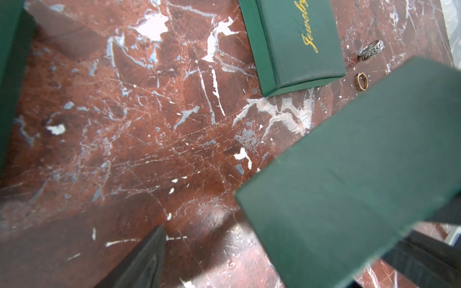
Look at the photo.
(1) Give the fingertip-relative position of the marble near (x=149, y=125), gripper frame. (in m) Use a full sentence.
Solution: In the tool frame, the marble near (x=149, y=125) is offset from the fingertips by 0.050 m left, 0.052 m up and 0.032 m forward.
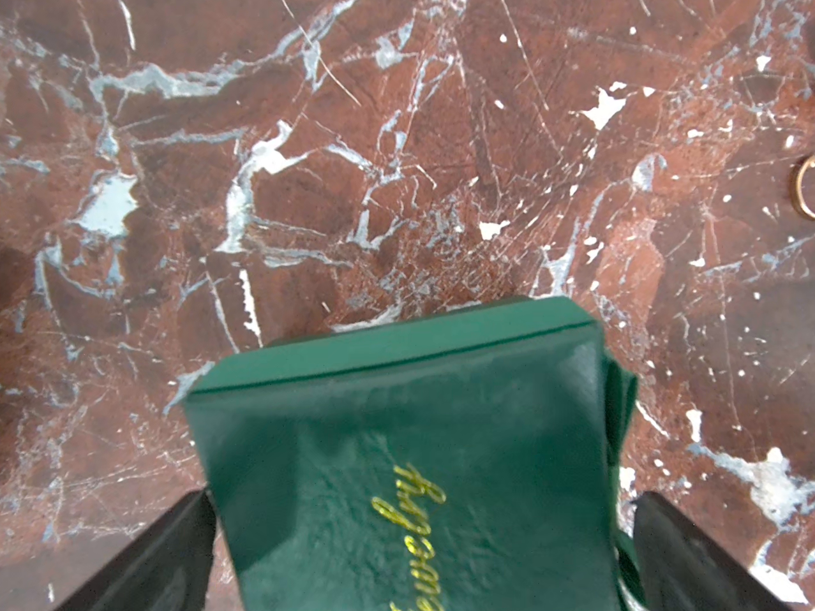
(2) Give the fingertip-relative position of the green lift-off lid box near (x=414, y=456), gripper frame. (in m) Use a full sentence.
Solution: In the tool frame, the green lift-off lid box near (x=414, y=456) is offset from the fingertips by 0.003 m left, 0.019 m up and 0.001 m back.
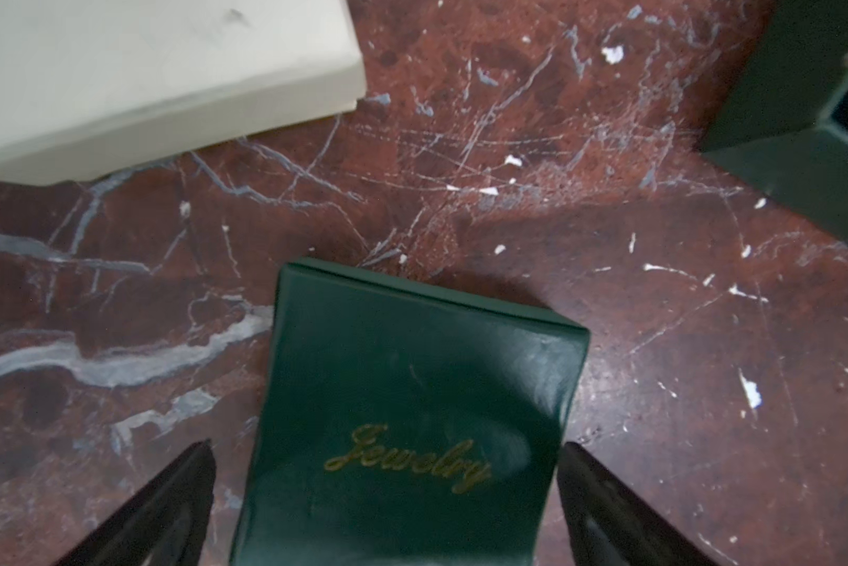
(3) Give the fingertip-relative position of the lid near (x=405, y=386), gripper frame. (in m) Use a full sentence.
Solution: In the tool frame, the lid near (x=405, y=386) is offset from the fingertips by 0.004 m right, 0.020 m up and 0.006 m forward.
